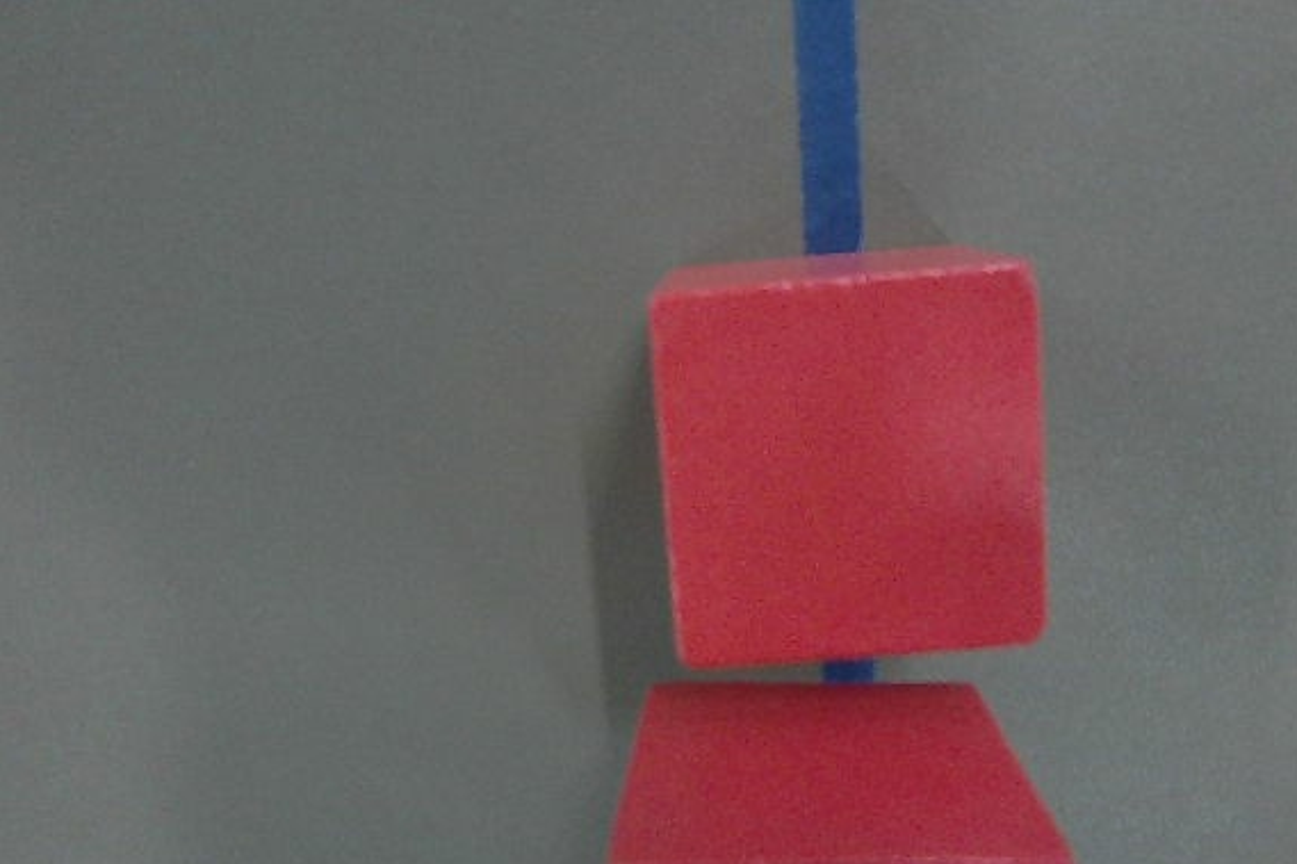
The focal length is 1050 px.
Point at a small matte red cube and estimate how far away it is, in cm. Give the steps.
Pixel: (839, 819)
Edge pixels: (618, 813), (1049, 813)
Apparent size = 1049 - 618 = 431 px
Real size ≈ 5.0 cm
Depth = focal length × real size / apparent size = 1050 × 5.0 / 431 = 12.2 cm
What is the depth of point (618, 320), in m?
0.181
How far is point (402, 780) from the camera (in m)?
0.198
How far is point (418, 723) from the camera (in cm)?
19.6
